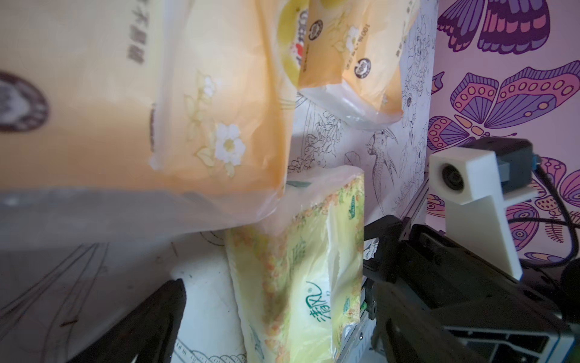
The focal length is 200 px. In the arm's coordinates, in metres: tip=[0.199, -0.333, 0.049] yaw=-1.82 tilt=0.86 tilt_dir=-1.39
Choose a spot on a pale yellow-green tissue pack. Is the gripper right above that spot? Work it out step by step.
Pale yellow-green tissue pack: at (294, 256)
Where the gripper would land: (281, 293)
Error right in the picture ≈ 0.005 m
Error up in the picture ≈ 0.017 m
Picture right, in the arm's axes = (cos(yaw), sin(yaw)) = (cos(-1.82), sin(-1.82)) = (-0.247, -0.969)
Picture up, in the arm's axes = (-sin(yaw), cos(yaw)) = (0.969, -0.247)
Move = error right · picture right + error up · picture up = 0.005 · (-0.247, -0.969) + 0.017 · (0.969, -0.247) = (0.015, -0.009) m
Goal = tip + move = (0.199, -0.333) + (0.015, -0.009) = (0.214, -0.342) m
Length of the move = √(0.015² + (-0.009)²) = 0.017 m
Lined up (within 0.02 m)? 0.017 < 0.02, so yes
